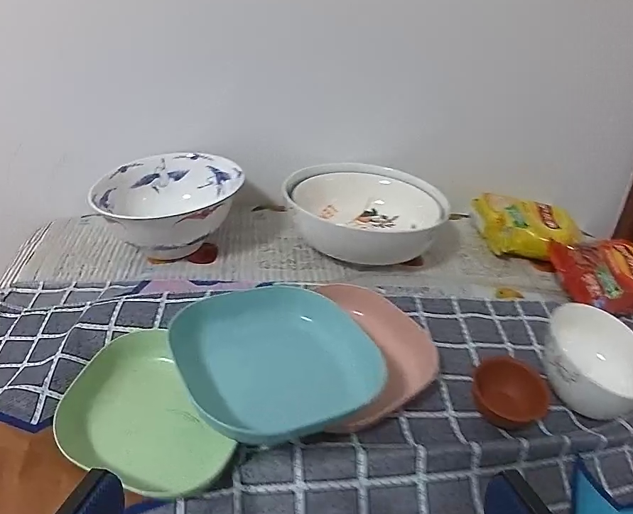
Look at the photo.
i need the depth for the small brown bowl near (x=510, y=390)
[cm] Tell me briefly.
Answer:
34.3 centimeters from the camera.
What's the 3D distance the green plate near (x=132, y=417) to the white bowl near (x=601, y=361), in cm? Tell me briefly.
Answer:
Looks like 43.7 centimeters.
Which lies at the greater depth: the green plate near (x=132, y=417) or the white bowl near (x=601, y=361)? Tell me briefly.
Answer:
I think the white bowl.
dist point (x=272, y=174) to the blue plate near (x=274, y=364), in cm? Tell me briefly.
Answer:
approx 34.0 centimeters
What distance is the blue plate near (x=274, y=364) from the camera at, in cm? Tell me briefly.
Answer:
The camera is 32.0 centimeters from the blue plate near (x=274, y=364).
